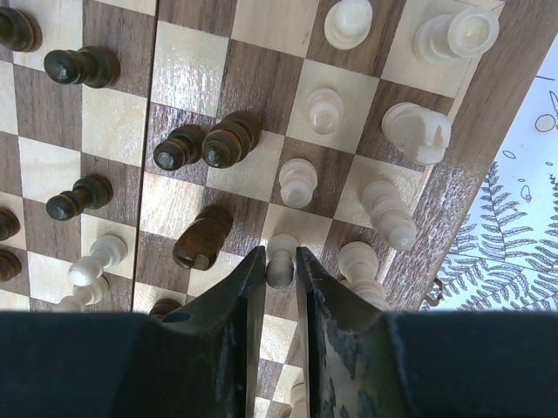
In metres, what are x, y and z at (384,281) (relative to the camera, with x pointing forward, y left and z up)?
(0.165, -0.049, -0.033)

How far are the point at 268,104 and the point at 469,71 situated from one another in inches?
3.03

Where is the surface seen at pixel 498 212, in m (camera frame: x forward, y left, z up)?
(0.172, -0.110, 0.000)

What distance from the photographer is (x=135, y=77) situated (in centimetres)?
13.8

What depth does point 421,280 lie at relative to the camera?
16.3cm

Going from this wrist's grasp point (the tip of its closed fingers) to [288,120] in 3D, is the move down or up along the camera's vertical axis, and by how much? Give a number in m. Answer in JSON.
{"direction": "up", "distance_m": 0.057}

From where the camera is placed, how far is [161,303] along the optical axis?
17.6cm

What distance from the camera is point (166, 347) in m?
0.044

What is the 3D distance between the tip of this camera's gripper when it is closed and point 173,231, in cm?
5.4

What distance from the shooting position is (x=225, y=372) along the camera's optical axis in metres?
0.075

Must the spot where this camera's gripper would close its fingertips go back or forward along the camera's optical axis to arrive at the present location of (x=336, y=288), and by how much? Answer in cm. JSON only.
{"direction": "back", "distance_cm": 5.2}

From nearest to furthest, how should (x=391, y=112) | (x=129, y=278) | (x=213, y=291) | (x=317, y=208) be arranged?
(x=213, y=291) → (x=391, y=112) → (x=317, y=208) → (x=129, y=278)

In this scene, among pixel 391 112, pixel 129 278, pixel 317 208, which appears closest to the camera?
pixel 391 112

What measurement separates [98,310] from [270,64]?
15.7cm

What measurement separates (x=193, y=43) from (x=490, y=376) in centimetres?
13.9

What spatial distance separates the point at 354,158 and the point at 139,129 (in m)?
0.092

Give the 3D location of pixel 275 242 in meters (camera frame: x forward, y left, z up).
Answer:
(0.154, 0.003, -0.013)

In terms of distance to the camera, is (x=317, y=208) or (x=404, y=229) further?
(x=317, y=208)

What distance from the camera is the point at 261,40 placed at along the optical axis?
0.422 ft

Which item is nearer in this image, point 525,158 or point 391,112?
point 391,112

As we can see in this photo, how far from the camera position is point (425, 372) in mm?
32

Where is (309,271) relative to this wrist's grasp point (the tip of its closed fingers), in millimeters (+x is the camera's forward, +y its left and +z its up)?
(-35, -11, 0)

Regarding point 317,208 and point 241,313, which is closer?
point 241,313

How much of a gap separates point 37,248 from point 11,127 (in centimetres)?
6.2

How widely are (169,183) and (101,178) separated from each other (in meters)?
0.032

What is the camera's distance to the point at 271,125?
141mm

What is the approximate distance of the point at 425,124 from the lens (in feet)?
0.334
